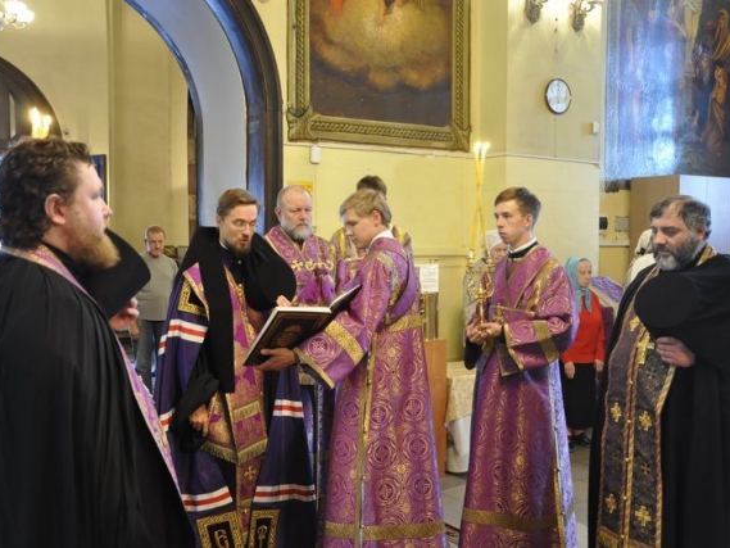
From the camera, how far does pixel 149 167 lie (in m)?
13.2

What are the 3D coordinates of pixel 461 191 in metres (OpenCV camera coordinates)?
(0.96, -0.82, 7.47)

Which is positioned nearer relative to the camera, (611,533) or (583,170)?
(611,533)

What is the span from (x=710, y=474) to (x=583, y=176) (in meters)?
5.73

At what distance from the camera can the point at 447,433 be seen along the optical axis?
18.8ft

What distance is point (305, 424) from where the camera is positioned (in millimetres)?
3740

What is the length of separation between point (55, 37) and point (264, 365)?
10466 millimetres

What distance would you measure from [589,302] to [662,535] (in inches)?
154

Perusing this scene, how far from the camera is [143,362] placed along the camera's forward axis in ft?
27.0

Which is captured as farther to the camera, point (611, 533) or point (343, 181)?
point (343, 181)

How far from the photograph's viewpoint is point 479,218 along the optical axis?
7476mm

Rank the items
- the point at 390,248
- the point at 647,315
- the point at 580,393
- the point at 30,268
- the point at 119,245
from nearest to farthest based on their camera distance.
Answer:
the point at 30,268 < the point at 119,245 < the point at 647,315 < the point at 390,248 < the point at 580,393

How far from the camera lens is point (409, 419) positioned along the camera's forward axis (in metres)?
3.29

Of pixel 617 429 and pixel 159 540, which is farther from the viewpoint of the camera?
pixel 617 429

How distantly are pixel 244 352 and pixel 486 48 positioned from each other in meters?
5.18

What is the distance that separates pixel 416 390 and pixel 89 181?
75.1 inches

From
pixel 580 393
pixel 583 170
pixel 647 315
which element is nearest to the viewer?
pixel 647 315

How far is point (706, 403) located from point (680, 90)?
8410 mm

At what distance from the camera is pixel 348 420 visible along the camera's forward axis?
10.7ft

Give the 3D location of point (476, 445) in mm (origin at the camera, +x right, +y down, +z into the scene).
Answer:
(533, 821, 3566)

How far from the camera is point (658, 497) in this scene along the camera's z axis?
283 centimetres

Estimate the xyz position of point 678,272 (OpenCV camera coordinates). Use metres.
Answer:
(1.16, 0.00, 2.77)

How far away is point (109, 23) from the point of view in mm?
12359
